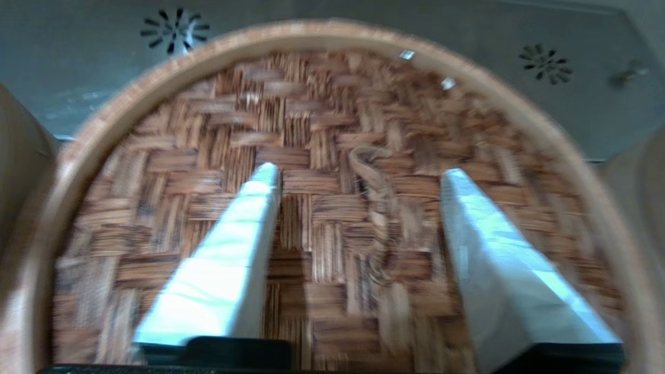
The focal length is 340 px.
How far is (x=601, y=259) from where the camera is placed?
161 millimetres

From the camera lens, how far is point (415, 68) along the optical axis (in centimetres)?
19.4

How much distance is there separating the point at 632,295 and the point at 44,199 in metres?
0.252

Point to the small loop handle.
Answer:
(371, 177)

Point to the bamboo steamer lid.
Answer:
[322,130]

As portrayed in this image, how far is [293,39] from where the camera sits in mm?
184

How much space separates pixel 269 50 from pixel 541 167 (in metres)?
0.159

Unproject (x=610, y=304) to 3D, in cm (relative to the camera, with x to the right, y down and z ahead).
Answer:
(12.6, 5.1, 15.2)

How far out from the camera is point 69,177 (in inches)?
5.43

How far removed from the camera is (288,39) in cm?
18.3

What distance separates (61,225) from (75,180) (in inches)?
0.75

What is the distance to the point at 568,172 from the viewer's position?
0.176 m

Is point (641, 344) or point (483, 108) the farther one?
point (483, 108)

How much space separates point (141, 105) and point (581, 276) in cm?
22.1

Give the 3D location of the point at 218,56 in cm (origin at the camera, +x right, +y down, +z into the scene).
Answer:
(-5.9, -7.0, 17.3)

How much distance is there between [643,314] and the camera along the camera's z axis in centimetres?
14.6

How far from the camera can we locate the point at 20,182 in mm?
145
